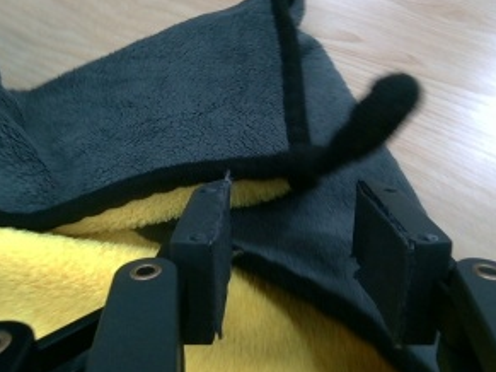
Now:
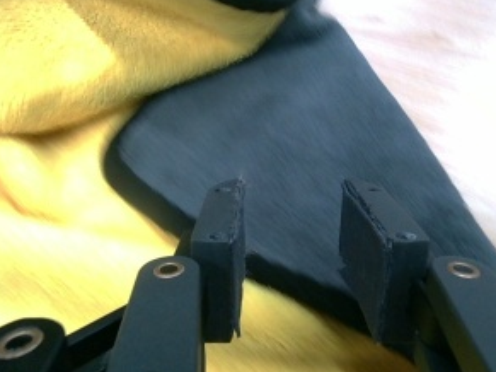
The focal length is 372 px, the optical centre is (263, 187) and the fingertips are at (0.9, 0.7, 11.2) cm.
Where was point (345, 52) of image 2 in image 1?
[322, 71]
